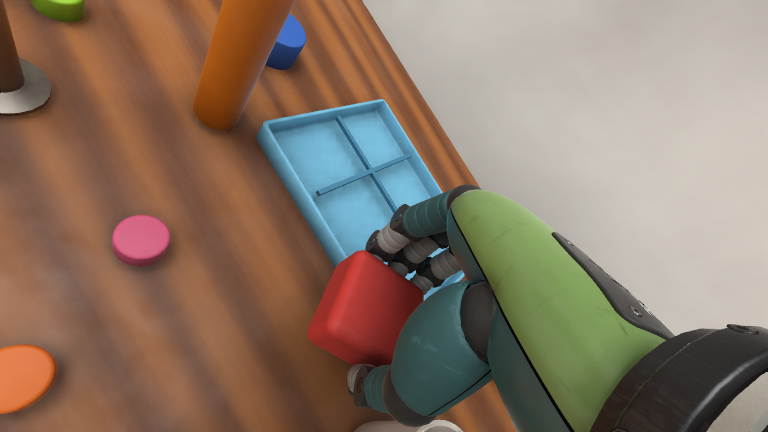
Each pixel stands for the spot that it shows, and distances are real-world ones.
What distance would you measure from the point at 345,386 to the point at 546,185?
58.5 cm

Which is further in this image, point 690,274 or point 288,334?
point 690,274

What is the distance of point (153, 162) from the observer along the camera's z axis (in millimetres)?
235

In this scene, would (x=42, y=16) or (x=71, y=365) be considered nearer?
(x=71, y=365)

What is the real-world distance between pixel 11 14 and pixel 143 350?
0.758ft

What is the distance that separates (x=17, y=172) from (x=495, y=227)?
25.5cm

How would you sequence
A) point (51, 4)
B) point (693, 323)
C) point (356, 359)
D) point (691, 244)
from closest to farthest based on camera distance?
point (356, 359) < point (51, 4) < point (691, 244) < point (693, 323)

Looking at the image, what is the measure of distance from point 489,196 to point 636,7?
0.59m

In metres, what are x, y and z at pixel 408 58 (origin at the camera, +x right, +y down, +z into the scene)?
(0.055, -0.354, 0.769)

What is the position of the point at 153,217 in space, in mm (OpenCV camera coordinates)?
(-139, 1, 207)

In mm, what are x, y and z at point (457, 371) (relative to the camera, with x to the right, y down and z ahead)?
(21, 43, 96)

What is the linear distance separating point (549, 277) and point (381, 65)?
0.42 meters

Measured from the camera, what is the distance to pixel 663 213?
1.898 feet

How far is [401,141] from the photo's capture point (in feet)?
1.27

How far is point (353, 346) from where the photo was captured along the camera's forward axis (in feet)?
0.52

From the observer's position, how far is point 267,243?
26.1 cm

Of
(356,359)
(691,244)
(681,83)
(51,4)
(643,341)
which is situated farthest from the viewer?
(691,244)

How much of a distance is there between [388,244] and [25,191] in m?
0.20

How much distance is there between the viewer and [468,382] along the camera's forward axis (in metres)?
0.10

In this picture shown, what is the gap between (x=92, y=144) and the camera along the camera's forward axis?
0.714ft

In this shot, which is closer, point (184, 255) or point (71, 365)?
point (71, 365)

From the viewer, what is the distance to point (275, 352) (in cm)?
23.4

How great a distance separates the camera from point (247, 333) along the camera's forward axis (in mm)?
228
